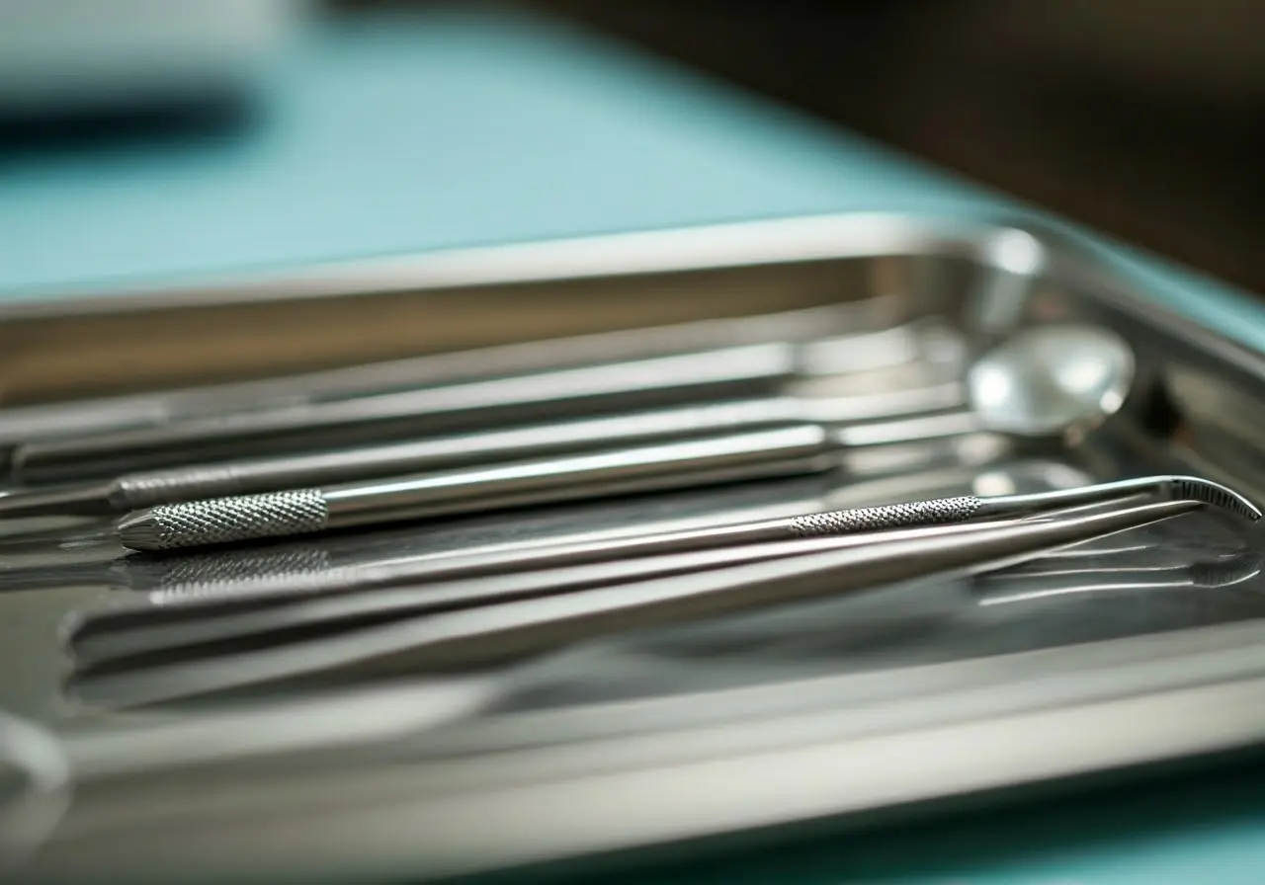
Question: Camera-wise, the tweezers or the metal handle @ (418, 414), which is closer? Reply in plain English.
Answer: For the tweezers versus the metal handle @ (418, 414), closer to the camera is the tweezers.

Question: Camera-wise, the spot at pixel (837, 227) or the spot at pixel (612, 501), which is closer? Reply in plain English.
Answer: For the spot at pixel (837, 227) versus the spot at pixel (612, 501), closer to the camera is the spot at pixel (612, 501).

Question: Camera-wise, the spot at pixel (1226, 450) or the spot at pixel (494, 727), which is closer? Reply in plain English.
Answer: For the spot at pixel (1226, 450) versus the spot at pixel (494, 727), closer to the camera is the spot at pixel (494, 727).

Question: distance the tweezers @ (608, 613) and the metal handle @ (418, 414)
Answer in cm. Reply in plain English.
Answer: As the crow flies, the tweezers @ (608, 613) to the metal handle @ (418, 414) is 7.2 cm.

